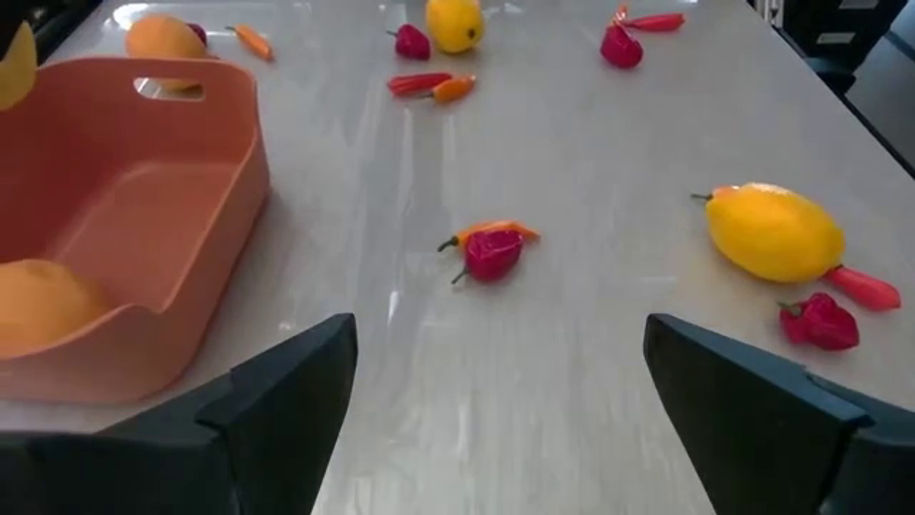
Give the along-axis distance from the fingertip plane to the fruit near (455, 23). Around 14.4 in.
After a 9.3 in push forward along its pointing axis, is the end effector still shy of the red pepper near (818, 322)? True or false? False.
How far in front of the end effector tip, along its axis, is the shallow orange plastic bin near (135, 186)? Around 9.0 in.
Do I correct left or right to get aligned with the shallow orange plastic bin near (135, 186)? Left.
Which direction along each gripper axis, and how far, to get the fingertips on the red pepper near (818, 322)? 6.8 in to the right / 2.1 in down / 4.5 in forward.
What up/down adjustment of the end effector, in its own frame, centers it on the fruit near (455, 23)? 4.5 in up.
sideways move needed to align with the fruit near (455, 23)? 0.7 in to the left.
